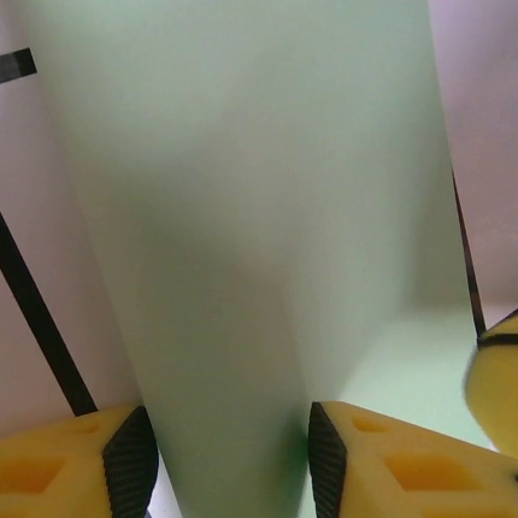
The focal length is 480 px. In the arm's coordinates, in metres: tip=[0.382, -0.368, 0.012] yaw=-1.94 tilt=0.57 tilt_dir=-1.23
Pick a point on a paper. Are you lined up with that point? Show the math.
Paper: at (245, 196)
Where the gripper would land: (225, 421)
Offset right in the picture ≈ 0.005 m
Offset up in the picture ≈ 0.045 m
Picture right, in the arm's axes = (cos(yaw), sin(yaw)) = (cos(-1.94), sin(-1.94)) = (-0.361, -0.933)
Picture up, in the arm's axes = (-sin(yaw), cos(yaw)) = (0.933, -0.361)
Move = offset right × picture right + offset up × picture up = 0.005 × (-0.361, -0.933) + 0.045 × (0.933, -0.361) = (0.040, -0.021) m
Target = tip + move = (0.382, -0.368) + (0.040, -0.021) = (0.422, -0.389) m
Distance to move = √(0.040² + (-0.021)²) = 0.045 m
Lined up (within 0.02 m)? 0.045 ≥ 0.02, so no
